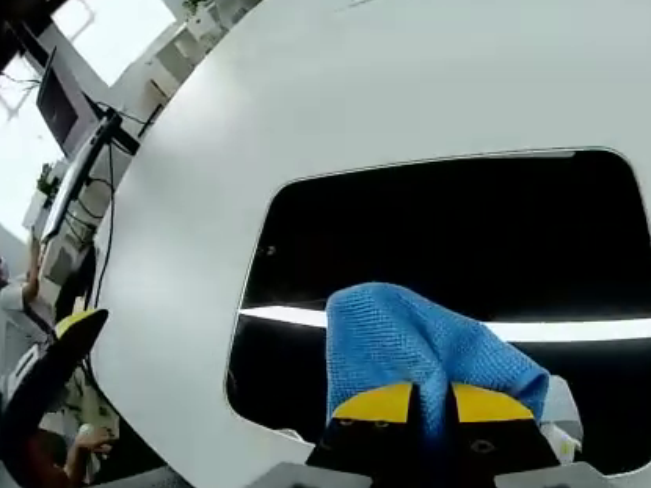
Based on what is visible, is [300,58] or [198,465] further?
[300,58]

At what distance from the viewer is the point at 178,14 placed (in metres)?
3.497

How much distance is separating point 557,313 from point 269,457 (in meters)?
0.165

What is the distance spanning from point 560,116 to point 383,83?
0.149 metres

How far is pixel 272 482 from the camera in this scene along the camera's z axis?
0.186 ft

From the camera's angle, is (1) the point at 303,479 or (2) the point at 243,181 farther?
(2) the point at 243,181

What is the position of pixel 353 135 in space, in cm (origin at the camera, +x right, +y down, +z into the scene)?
(1.9, -7.9, 23.4)

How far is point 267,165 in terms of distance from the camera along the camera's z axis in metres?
0.277

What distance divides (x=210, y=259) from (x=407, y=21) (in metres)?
0.314

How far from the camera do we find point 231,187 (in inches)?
11.57

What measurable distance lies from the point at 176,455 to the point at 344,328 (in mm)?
195

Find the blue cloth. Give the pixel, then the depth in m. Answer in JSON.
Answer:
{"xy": [419, 345], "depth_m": 0.105}

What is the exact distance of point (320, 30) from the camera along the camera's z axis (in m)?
0.401

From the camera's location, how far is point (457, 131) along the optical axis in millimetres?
185

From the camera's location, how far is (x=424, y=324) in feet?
0.359

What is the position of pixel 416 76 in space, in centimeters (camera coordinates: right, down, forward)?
(6.7, -13.7, 23.5)

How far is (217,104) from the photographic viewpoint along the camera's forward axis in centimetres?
44.8

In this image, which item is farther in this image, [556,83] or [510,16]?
[510,16]
